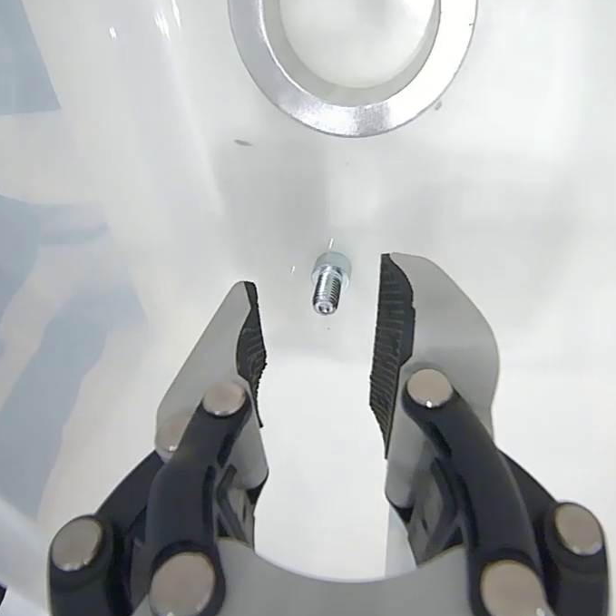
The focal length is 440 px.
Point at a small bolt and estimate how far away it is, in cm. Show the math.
Location: (328, 282)
Endpoints: (331, 250), (331, 314)
Size in pixels = 314 - 250 = 64 px
Real size ≈ 2.1 cm
Distance from the camera = focal length * real size / size in pixels = 440 * 2.1 / 64 = 14.4 cm
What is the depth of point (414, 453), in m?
0.082
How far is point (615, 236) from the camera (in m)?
0.127
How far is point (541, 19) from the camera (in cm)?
9.5
